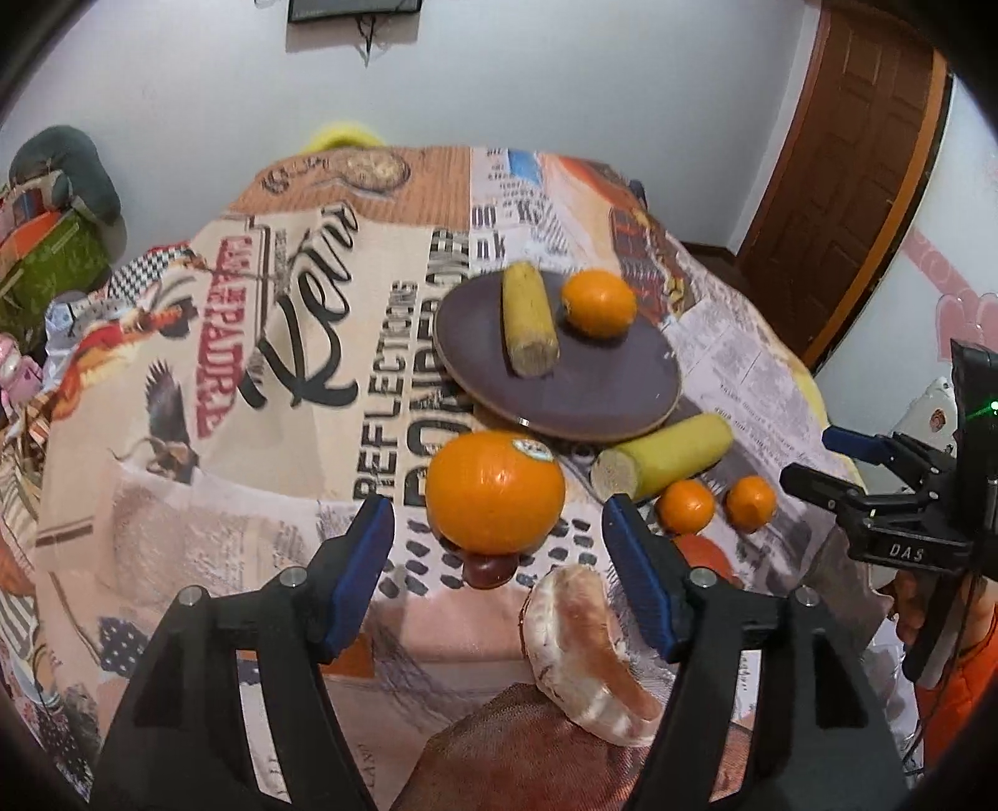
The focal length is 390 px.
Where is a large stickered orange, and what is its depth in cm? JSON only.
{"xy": [496, 493], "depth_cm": 15.7}
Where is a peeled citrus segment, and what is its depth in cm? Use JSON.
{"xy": [586, 661], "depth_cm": 13.3}
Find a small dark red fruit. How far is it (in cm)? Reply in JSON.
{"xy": [489, 571], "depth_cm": 17.0}
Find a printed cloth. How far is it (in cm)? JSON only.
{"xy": [280, 374], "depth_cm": 23.1}
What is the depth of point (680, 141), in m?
1.308
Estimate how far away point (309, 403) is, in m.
0.230
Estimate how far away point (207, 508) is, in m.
0.155
